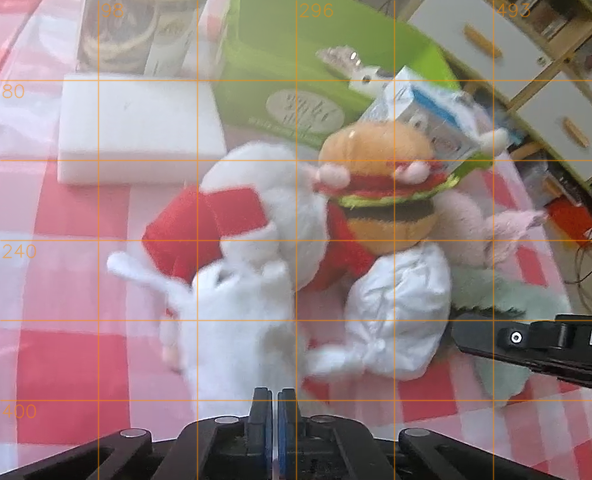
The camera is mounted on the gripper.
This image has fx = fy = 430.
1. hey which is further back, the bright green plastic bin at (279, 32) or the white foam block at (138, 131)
the bright green plastic bin
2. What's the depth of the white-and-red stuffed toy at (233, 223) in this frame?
18.9 centimeters
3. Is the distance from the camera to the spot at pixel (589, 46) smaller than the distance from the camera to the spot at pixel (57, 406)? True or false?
false
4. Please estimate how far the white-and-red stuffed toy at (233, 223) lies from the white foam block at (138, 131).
8.9 centimeters
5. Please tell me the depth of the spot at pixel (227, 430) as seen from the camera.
9.4 centimeters
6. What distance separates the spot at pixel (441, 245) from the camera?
26.9 centimeters
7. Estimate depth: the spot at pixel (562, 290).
43.9 centimeters
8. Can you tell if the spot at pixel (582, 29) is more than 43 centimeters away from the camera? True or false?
true
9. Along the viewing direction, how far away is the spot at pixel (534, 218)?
28.2 centimeters
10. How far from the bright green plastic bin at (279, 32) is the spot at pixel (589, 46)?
115.2 centimeters
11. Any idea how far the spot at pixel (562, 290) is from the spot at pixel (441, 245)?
28.4 centimeters
